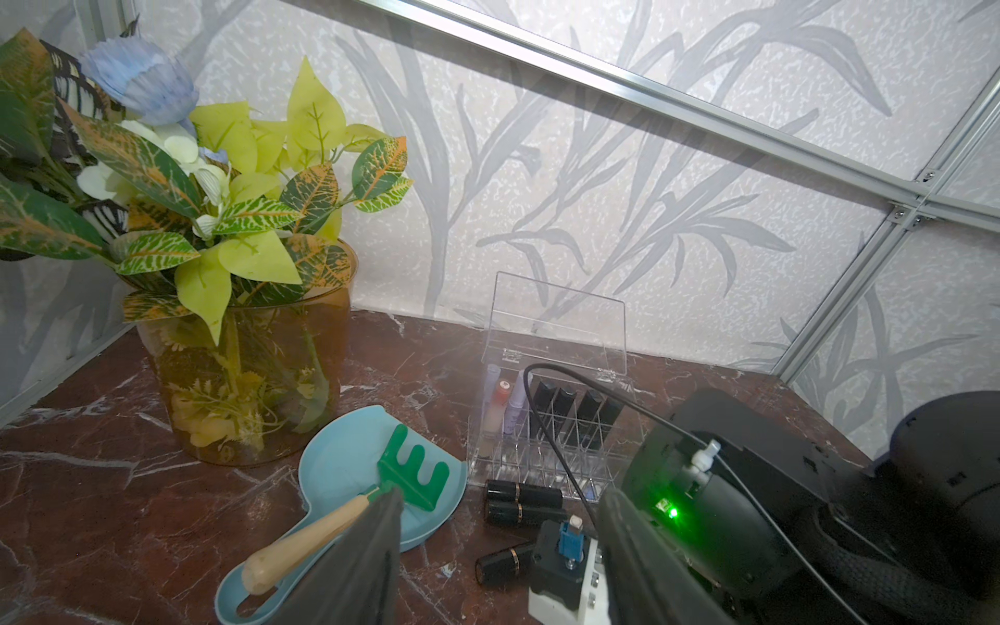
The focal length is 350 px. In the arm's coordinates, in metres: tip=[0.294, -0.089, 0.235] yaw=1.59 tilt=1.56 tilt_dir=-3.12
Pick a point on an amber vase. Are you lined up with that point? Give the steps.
Amber vase: at (251, 391)
Going straight down, the gripper lands: below the image
Offset right in the image ≈ -0.173 m
Offset up in the image ≈ 0.172 m
Image right, in the arm's axes = (cos(yaw), sin(yaw)) = (cos(1.59), sin(1.59)) = (-0.019, 1.000)
Image up, in the arm's axes = (-sin(yaw), cos(yaw)) = (-1.000, -0.019)
Move = offset right × image right + offset up × image up = -0.173 × (-0.019, 1.000) + 0.172 × (-1.000, -0.019) = (-0.169, -0.176) m
New position = tip + move = (0.294, -0.089) + (-0.169, -0.176) = (0.125, -0.265) m
Length of the move = √((-0.169)² + (-0.176)²) = 0.244 m
Lined up (within 0.02 m)? 0.244 ≥ 0.02, so no
